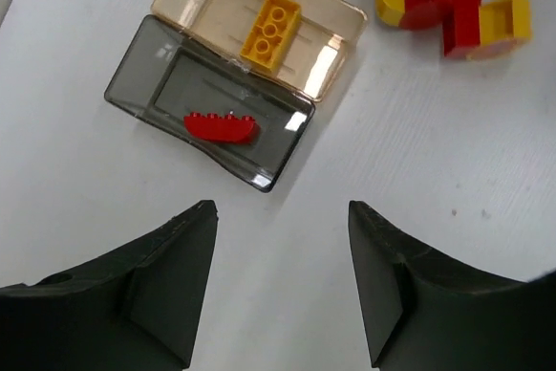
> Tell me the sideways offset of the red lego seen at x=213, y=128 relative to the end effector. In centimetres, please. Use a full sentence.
I need to move sideways to line up with the red lego seen at x=213, y=128, and the move is 6.4 cm to the left.
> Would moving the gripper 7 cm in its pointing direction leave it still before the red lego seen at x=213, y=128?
Yes.
